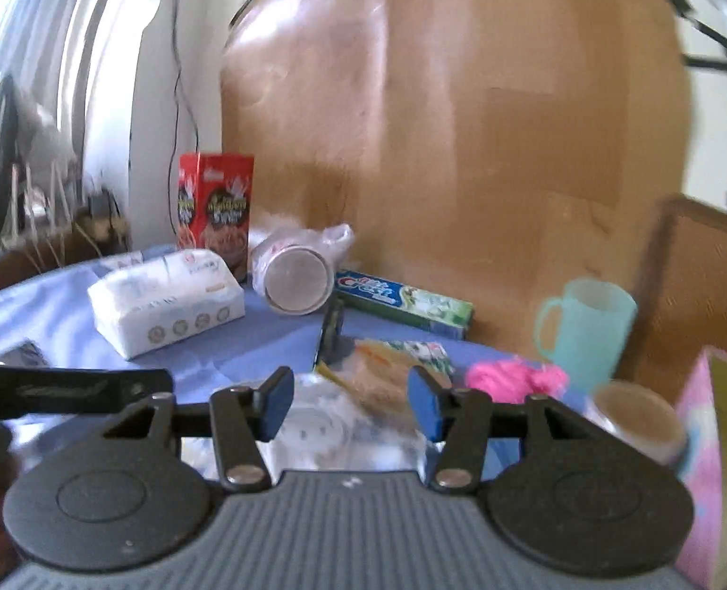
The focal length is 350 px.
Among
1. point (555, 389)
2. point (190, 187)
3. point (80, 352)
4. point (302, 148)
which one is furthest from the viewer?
point (302, 148)

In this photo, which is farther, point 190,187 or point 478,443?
point 190,187

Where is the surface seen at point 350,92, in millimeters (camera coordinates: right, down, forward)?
(-16, -279, 428)

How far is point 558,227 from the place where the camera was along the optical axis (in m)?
0.365

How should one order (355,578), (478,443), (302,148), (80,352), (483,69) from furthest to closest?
(302,148) → (483,69) → (80,352) → (478,443) → (355,578)

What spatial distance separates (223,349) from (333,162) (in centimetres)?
30.1

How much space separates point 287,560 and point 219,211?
481mm

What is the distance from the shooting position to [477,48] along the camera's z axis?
331 mm

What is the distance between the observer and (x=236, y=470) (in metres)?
0.057

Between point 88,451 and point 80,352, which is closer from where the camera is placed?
point 88,451

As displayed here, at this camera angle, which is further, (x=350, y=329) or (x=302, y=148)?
(x=302, y=148)

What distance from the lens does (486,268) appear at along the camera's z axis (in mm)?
423

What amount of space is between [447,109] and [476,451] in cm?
41.5

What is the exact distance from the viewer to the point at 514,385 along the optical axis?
23.4 cm

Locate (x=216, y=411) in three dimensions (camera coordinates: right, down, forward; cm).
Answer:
(-3.6, 2.9, 7.8)

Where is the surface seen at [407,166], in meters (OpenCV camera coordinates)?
(0.057, -0.165, 0.430)

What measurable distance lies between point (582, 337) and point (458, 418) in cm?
29.2

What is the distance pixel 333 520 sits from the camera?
46 millimetres

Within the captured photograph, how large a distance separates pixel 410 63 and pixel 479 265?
0.907 ft

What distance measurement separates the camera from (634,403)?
19.6 centimetres

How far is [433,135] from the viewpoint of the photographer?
0.400 meters

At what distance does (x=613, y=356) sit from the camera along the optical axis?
294mm

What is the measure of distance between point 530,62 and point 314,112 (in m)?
0.308
